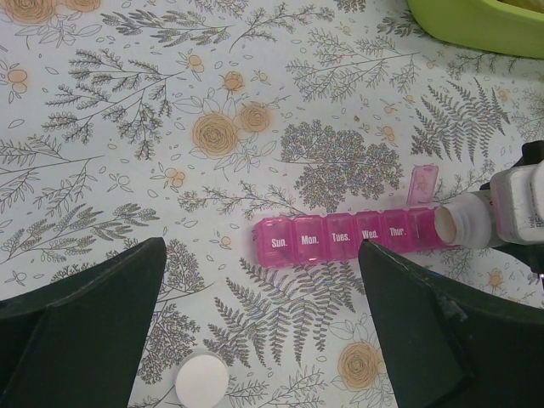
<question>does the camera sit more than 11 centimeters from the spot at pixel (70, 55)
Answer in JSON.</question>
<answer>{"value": true}</answer>
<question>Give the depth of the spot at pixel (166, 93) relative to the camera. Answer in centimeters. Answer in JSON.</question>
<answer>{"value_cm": 28.5}</answer>
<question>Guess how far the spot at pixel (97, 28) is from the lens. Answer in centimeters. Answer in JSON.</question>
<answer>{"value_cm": 27.9}</answer>
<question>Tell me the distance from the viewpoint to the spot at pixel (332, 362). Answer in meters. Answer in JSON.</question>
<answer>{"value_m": 0.283}</answer>
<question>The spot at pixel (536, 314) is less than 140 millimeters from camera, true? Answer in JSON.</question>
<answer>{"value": true}</answer>
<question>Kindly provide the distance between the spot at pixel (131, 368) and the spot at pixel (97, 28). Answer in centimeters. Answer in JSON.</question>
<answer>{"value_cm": 28.1}</answer>
